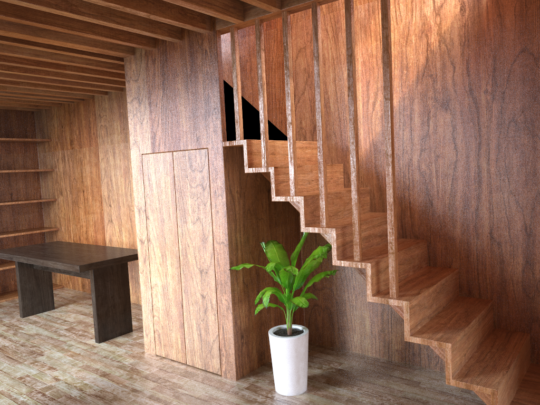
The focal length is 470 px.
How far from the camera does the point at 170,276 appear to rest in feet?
11.3

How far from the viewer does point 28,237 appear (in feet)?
20.0

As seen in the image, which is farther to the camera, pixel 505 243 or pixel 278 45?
pixel 278 45

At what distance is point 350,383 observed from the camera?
9.90ft

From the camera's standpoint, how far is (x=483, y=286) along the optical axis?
2.91 m

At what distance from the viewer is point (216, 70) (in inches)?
118

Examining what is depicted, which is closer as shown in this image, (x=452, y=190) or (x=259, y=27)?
(x=259, y=27)

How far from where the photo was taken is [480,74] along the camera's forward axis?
9.22 ft

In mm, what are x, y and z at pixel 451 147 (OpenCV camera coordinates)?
(1098, -362, 2952)

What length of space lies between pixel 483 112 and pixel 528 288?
3.54 ft

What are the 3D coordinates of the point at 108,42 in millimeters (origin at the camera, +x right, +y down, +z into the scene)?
(-1195, -1152, 3310)

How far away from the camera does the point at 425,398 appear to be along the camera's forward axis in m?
2.77

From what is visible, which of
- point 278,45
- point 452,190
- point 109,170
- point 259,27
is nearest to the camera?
point 259,27

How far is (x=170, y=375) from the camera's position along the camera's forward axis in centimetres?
327

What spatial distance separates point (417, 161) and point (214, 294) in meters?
1.63

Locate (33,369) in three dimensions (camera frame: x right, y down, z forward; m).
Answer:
(-1.82, 1.22, 3.48)

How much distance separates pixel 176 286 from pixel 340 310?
1243mm

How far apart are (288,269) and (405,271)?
2.43 feet

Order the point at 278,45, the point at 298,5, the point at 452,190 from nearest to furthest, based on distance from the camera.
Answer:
the point at 298,5 → the point at 452,190 → the point at 278,45

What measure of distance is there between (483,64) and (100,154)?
13.5 feet

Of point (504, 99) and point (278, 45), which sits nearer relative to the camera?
point (504, 99)

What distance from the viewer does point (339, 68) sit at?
338cm

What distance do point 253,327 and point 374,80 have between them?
1907 mm
